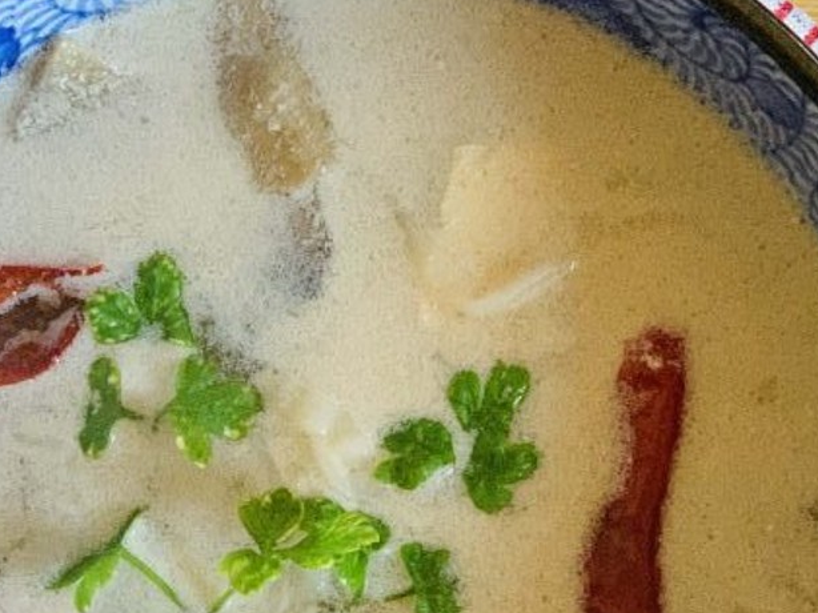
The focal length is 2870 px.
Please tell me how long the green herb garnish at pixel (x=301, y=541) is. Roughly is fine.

0.02 meters.

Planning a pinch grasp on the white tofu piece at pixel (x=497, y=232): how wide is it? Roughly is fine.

0.02 meters.

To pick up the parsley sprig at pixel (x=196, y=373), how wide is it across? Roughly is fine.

0.02 meters.

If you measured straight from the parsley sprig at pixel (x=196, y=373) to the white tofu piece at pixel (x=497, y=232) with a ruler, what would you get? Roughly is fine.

0.04 meters.

